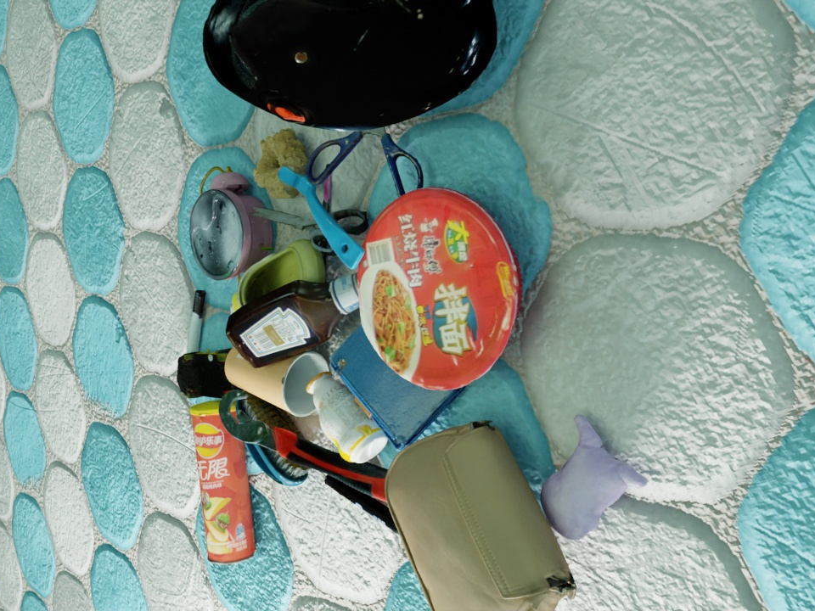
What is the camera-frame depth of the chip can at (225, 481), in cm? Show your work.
Edges: (213, 400), (234, 561)
True size across the line of sight ≈ 22.4 cm
Size in the image = sqrt((234 - 213)^2 + (561 - 400)^2) = 162 px
Focal length ≈ 780 px
Distance = focal length * true size / size in the image = 780 * 22.4 / 162 = 107.9 cm
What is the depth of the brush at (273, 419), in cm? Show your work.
Edges: (261, 399), (285, 485)
True size across the line of sight ≈ 11.4 cm
Size in the image = sqrt((285 - 261)^2 + (485 - 399)^2) = 89 px
Distance = focal length * true size / size in the image = 780 * 11.4 / 89 = 99.9 cm
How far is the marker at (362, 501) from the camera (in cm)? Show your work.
Edges: (325, 477), (396, 526)
True size across the line of sight ≈ 10.0 cm
Size in the image = sqrt((396 - 325)^2 + (526 - 477)^2) = 86 px
Distance = focal length * true size / size in the image = 780 * 10.0 / 86 = 90.7 cm
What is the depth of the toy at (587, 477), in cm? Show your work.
Edges: (557, 532), (627, 463)
True size across the line of sight ≈ 8.7 cm
Size in the image = sqrt((627 - 557)^2 + (532 - 463)^2) = 98 px
Distance = focal length * true size / size in the image = 780 * 8.7 / 98 = 69.2 cm
